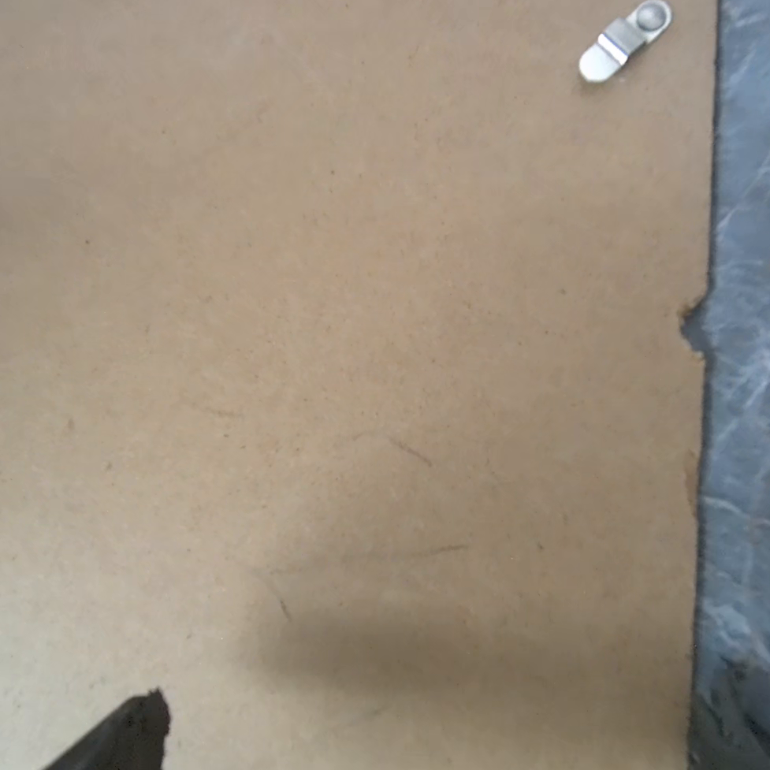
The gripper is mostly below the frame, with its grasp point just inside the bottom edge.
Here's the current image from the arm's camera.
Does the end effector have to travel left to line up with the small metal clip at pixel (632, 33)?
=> no
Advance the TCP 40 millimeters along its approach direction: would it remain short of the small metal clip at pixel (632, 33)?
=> yes
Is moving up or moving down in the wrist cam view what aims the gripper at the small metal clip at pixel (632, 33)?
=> up
